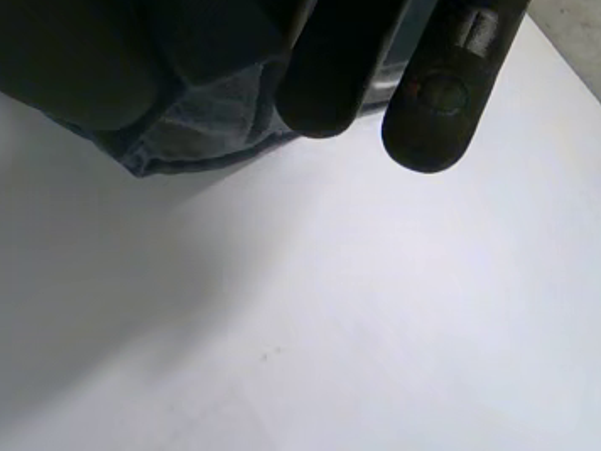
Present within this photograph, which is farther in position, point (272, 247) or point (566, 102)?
point (566, 102)

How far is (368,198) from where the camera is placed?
29.3 centimetres

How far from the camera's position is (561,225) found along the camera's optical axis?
1.391 feet

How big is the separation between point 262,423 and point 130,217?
7.3 centimetres

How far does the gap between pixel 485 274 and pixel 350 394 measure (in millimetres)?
123

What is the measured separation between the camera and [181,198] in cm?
22.5

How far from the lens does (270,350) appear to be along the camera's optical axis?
0.707ft

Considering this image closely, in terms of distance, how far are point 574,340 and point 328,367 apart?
0.180m

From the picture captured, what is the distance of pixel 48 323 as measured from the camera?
0.172 m

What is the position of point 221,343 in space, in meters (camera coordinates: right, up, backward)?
(-0.024, -0.035, -0.205)

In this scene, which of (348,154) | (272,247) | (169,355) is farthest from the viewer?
(348,154)

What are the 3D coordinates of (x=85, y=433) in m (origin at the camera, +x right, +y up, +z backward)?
(-0.054, -0.051, -0.166)

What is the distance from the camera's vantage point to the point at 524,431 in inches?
11.36

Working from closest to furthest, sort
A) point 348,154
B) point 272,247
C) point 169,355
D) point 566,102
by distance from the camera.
point 169,355, point 272,247, point 348,154, point 566,102

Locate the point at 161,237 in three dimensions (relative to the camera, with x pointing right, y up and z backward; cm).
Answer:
(-4.4, -0.4, -21.1)

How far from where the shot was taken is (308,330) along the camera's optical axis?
0.231 meters

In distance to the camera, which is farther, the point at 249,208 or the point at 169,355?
the point at 249,208

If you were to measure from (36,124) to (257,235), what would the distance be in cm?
8.5

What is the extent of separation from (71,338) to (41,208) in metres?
0.040

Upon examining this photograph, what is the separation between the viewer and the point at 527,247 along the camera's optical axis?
37.4 centimetres

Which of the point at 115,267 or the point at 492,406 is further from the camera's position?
the point at 492,406

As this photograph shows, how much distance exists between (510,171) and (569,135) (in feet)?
0.462

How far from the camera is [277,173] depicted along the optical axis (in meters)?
0.265
